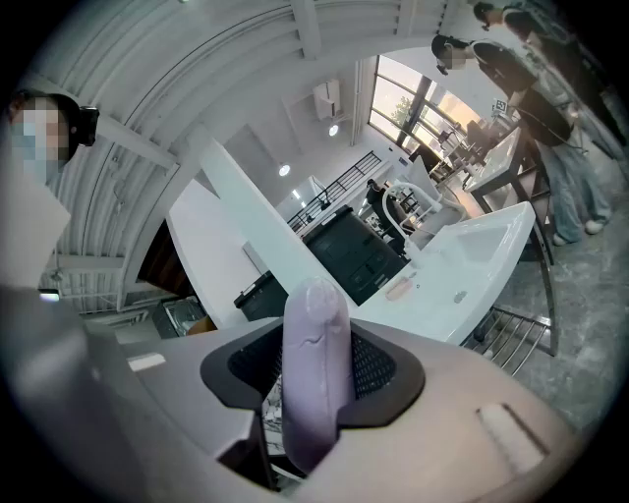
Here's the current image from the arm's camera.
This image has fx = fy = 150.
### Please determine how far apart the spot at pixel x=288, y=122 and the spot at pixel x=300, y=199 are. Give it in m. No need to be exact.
Close to 3.1 meters.

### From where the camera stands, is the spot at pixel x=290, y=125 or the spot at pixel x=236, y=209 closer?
Going with the spot at pixel x=236, y=209.

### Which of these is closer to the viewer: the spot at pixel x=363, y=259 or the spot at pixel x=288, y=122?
Going with the spot at pixel x=363, y=259.

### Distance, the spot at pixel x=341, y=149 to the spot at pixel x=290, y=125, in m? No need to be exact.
Around 2.6 meters.

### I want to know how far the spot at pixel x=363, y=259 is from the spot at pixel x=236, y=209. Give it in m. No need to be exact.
Looks like 0.9 meters.

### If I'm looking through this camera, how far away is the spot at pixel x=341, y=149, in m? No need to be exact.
Roughly 5.7 meters from the viewpoint.

